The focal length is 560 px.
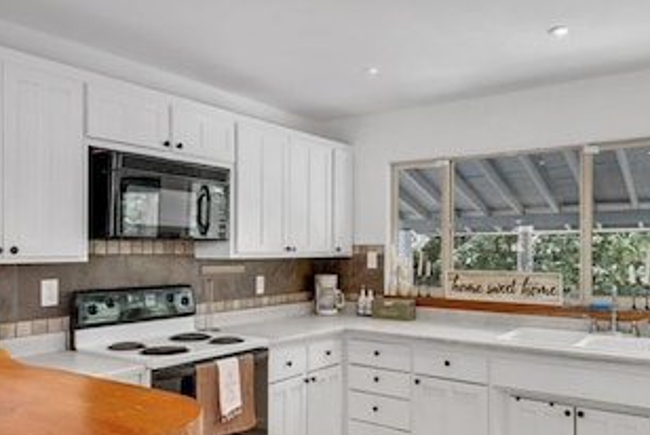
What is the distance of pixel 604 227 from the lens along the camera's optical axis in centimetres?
353

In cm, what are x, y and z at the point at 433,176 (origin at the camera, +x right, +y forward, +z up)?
(80, 424, 29)

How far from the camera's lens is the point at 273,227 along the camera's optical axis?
372 cm

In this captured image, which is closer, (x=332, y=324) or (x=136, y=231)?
(x=136, y=231)

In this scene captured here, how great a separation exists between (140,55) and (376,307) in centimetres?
229

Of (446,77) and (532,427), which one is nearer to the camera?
(532,427)

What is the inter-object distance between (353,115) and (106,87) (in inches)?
86.1

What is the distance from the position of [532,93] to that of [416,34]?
1.27 metres

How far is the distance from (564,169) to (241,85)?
214cm

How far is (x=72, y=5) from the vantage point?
250 cm

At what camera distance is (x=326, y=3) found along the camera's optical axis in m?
2.51

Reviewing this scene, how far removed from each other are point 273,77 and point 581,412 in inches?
101

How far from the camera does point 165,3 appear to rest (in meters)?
2.48

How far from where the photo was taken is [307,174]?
4031mm

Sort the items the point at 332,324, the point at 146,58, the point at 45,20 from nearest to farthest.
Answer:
the point at 45,20 < the point at 146,58 < the point at 332,324

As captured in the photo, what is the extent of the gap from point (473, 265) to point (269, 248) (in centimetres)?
146

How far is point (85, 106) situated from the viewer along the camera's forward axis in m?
2.65

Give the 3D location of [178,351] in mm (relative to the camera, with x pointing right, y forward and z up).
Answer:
(-714, 2678, -656)

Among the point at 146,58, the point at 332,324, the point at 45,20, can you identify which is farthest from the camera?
the point at 332,324

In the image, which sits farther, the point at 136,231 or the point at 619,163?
the point at 619,163

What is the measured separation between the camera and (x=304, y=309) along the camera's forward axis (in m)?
4.40

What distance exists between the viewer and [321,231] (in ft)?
13.6

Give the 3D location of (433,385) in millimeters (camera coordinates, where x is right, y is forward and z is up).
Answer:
(642, 3300, -1006)
